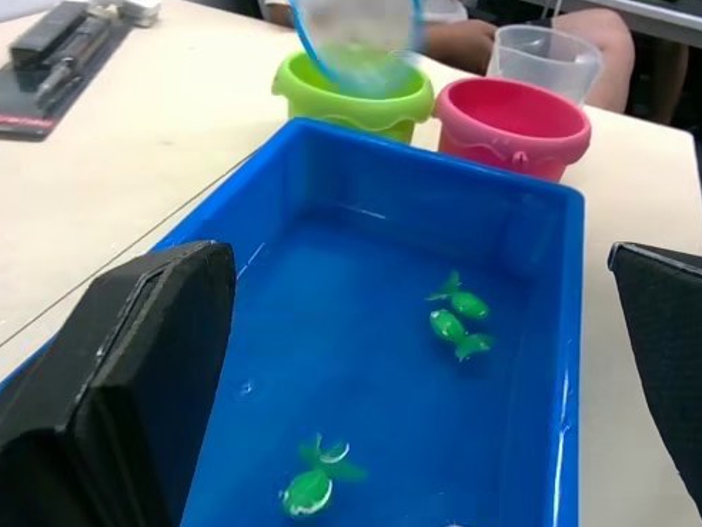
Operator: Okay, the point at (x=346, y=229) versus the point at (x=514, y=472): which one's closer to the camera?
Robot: The point at (x=514, y=472).
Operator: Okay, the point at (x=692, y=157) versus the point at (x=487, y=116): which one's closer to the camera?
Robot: The point at (x=487, y=116).
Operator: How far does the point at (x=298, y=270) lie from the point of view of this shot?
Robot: Around 14.2 in.
